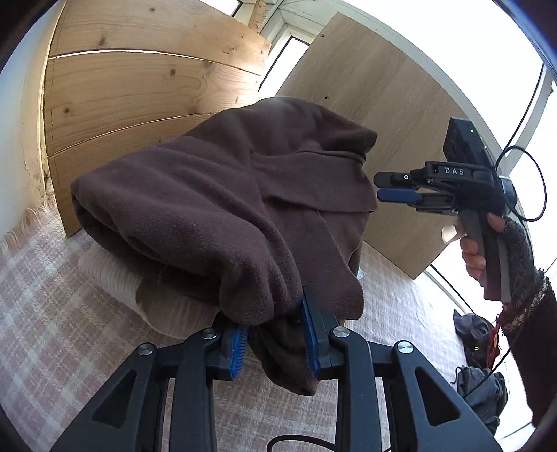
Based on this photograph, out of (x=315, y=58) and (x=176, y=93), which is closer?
(x=176, y=93)

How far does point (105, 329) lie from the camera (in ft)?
0.39

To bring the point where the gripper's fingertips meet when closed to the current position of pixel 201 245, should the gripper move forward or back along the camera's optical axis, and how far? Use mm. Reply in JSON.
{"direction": "back", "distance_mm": 50}

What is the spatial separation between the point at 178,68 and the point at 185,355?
1.065ft

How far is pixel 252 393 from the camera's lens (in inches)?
5.86

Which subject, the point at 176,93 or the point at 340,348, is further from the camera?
the point at 176,93

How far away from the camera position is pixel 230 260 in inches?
3.21

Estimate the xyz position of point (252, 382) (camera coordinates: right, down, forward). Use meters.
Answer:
(-0.021, 0.131, 0.157)

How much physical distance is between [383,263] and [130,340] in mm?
472

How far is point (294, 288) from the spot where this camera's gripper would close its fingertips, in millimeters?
33

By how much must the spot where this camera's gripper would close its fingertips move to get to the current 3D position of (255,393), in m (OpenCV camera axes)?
(-0.018, 0.104, 0.019)

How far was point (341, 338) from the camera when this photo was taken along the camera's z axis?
0.07 m

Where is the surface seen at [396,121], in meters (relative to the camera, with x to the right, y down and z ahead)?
(0.263, -0.249, 0.366)

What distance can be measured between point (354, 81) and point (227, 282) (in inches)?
18.76

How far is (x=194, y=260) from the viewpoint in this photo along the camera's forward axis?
0.269 ft

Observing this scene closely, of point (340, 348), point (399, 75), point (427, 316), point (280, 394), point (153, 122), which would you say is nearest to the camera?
point (340, 348)

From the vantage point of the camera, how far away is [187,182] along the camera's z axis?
0.11m

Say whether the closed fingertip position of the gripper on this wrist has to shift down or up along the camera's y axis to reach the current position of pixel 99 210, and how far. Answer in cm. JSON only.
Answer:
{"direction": "up", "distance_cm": 4.8}

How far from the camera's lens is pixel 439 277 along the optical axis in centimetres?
61.6

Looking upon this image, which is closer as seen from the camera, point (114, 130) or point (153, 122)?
point (114, 130)

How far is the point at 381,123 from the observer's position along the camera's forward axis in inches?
14.95

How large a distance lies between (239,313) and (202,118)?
35.9 centimetres

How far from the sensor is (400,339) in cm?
29.0

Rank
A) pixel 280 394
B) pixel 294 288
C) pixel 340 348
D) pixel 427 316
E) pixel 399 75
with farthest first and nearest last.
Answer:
1. pixel 427 316
2. pixel 399 75
3. pixel 280 394
4. pixel 294 288
5. pixel 340 348

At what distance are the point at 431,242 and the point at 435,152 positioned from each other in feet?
0.81

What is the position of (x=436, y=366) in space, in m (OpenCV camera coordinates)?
(0.331, 0.271, 0.286)

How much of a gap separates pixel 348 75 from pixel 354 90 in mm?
38
